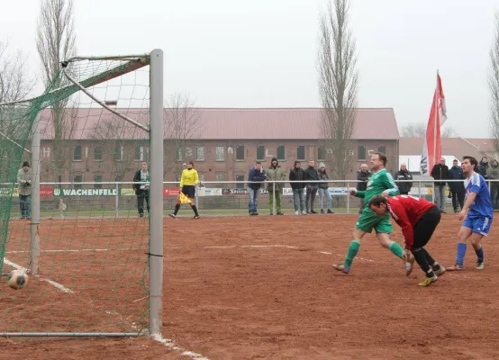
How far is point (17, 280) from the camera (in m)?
9.055
